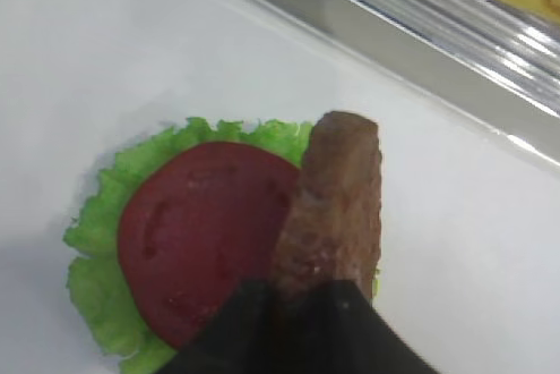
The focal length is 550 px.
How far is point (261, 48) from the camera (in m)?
0.236
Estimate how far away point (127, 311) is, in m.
0.210
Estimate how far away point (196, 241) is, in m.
0.209
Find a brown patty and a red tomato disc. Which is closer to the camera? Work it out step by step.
Brown patty: pixel (327, 241), depth ≈ 11.6 cm
Red tomato disc: pixel (201, 222), depth ≈ 20.9 cm
Depths: 11.6 < 20.9
Closer to the camera: brown patty
